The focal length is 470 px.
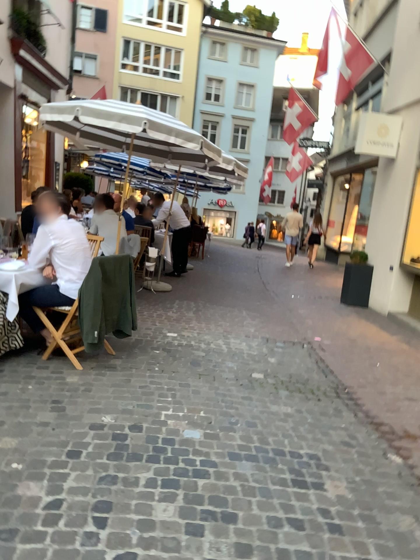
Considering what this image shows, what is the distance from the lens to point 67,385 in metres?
3.25

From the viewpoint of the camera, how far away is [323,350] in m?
4.98

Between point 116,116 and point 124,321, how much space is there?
187 centimetres

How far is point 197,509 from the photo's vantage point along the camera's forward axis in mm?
2096

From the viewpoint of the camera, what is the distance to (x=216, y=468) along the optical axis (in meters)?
2.45

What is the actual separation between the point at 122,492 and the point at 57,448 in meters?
0.51

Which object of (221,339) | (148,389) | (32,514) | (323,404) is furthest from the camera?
(221,339)

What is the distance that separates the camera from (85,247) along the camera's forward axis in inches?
152

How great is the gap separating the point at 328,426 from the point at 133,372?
1.49 meters

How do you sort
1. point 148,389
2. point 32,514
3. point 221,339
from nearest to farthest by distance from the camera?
point 32,514 < point 148,389 < point 221,339

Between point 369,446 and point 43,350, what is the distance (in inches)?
99.8

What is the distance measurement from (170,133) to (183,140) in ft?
0.50

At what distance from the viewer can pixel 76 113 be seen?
436 centimetres

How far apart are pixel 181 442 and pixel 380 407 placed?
5.87 feet

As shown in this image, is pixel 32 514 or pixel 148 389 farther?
pixel 148 389

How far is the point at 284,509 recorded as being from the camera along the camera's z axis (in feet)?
7.18

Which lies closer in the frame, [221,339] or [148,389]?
[148,389]

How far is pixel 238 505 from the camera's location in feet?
7.13

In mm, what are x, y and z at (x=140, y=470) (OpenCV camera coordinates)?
(-345, 981, 2334)

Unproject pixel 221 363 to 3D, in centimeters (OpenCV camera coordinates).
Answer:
(10, 79, 413)

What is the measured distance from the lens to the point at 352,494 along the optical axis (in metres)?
2.42

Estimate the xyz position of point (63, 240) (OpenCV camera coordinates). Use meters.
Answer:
(-1.16, -0.26, 3.73)
